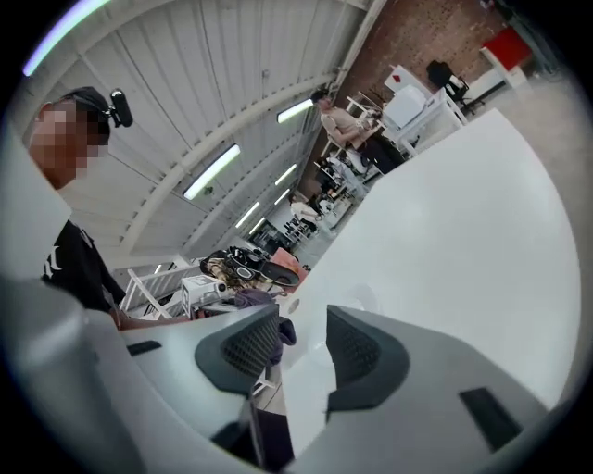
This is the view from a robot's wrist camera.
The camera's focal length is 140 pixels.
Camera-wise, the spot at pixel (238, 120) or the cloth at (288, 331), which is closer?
The cloth at (288, 331)
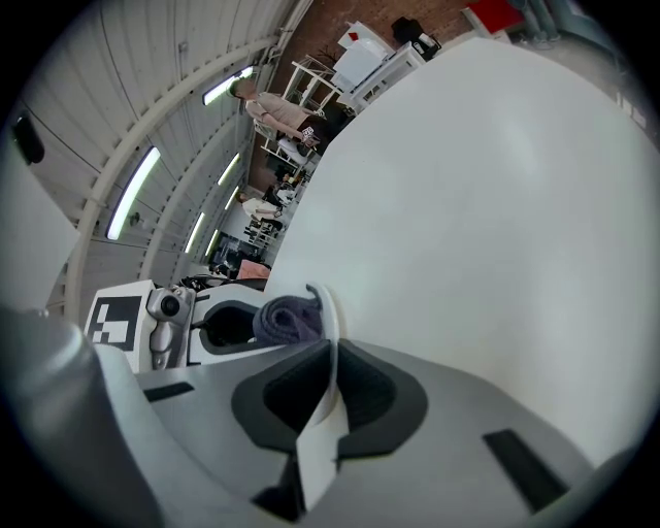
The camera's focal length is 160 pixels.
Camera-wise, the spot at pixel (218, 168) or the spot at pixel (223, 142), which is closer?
The spot at pixel (223, 142)
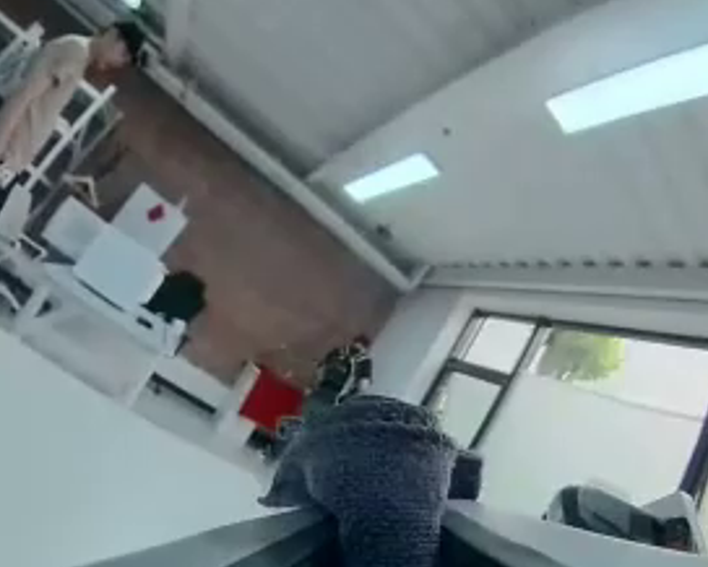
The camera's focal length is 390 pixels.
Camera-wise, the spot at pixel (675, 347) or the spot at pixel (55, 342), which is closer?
The spot at pixel (55, 342)
